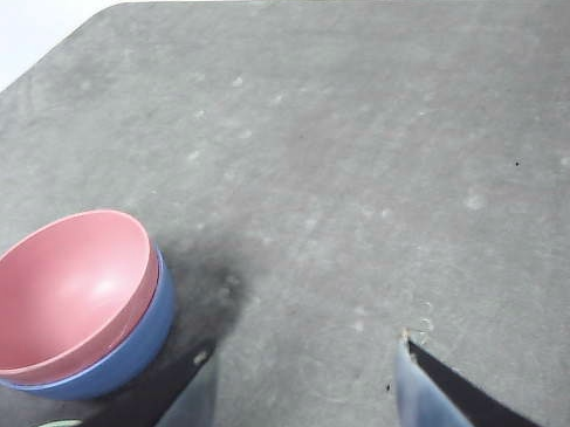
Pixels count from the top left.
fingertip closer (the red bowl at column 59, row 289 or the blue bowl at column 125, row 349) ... The blue bowl
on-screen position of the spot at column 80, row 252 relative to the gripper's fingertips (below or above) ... Above
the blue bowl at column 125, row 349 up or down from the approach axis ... Down
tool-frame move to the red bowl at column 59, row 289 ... Left 212 mm, down 125 mm, forward 296 mm
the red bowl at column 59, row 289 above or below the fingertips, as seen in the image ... Above
